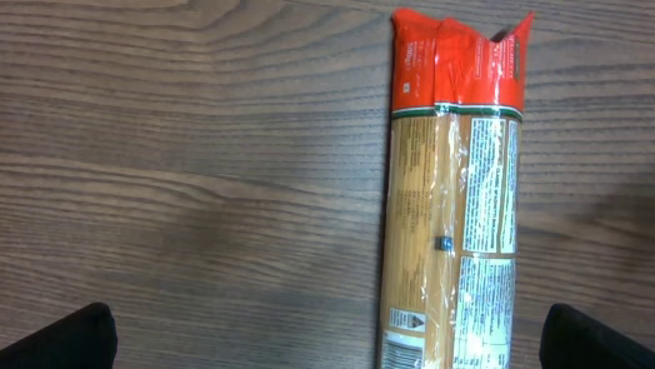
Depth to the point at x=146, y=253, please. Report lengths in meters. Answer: 0.272 meters.
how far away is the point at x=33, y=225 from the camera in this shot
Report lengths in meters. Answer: 0.272 meters.
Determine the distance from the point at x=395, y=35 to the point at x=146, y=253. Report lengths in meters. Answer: 0.223 meters.
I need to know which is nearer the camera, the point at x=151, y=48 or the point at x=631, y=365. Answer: The point at x=631, y=365.
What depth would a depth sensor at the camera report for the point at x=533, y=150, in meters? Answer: 0.275 meters.
